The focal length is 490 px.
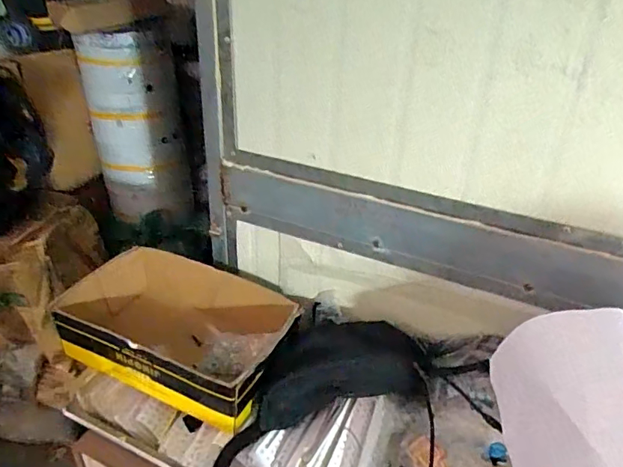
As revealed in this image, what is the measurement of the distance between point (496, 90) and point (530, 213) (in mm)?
176

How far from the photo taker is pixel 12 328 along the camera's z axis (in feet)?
5.426

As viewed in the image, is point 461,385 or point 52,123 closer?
point 461,385

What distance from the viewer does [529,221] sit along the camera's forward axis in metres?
0.651

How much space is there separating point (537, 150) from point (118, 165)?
1884mm

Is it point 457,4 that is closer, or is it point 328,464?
point 457,4

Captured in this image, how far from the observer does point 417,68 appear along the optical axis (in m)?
0.624

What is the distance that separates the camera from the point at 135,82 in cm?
190.0

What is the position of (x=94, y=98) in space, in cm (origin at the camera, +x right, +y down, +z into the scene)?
(-87.4, -54.5, 197.3)

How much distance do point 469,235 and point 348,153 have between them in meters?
0.212

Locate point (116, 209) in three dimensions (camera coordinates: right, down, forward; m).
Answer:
(-0.851, -0.106, 2.135)

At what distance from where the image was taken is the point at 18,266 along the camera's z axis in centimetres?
155.2

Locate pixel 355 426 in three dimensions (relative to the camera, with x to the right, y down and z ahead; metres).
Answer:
(0.064, 0.283, 0.718)

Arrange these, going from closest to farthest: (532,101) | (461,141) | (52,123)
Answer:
(532,101) < (461,141) < (52,123)

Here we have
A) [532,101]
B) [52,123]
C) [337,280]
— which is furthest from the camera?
[52,123]

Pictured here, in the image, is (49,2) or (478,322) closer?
(478,322)

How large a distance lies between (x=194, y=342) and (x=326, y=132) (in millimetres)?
457

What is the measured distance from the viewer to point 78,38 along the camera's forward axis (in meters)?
2.012

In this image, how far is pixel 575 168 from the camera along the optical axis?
602 millimetres

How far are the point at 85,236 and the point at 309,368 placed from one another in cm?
157.0

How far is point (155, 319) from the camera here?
938 millimetres

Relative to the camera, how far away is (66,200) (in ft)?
6.426

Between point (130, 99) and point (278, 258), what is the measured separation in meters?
1.351
